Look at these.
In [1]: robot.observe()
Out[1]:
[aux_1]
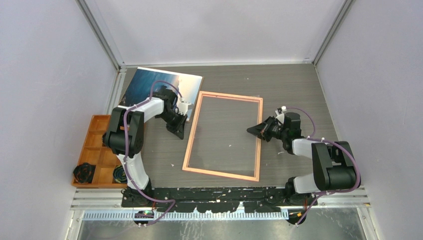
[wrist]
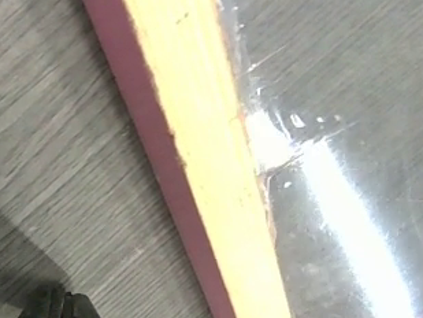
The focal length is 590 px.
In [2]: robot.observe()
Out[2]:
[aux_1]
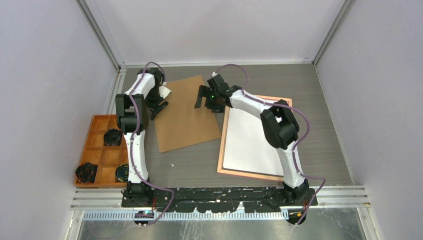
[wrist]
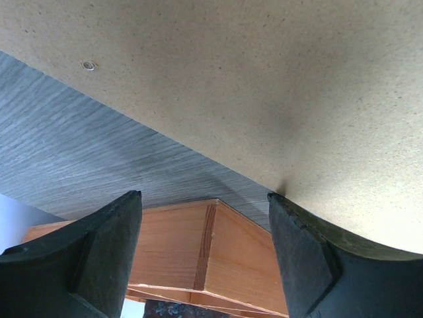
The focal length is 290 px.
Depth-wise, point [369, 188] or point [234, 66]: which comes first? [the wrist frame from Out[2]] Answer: point [234, 66]
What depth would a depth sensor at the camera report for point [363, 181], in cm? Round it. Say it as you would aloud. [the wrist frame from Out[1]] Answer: nineteen centimetres
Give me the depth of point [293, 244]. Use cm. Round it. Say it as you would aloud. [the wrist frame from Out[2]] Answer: eleven centimetres
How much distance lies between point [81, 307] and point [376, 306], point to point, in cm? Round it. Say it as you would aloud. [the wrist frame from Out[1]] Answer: fifteen centimetres
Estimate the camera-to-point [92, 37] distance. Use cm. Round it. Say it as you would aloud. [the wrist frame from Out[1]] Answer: eleven centimetres
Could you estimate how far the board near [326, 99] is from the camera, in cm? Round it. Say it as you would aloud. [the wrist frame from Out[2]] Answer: eight centimetres
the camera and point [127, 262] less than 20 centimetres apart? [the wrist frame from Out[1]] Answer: yes
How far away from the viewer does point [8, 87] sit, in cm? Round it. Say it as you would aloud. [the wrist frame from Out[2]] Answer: ten centimetres
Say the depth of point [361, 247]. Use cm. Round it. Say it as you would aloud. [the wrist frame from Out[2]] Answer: seven centimetres
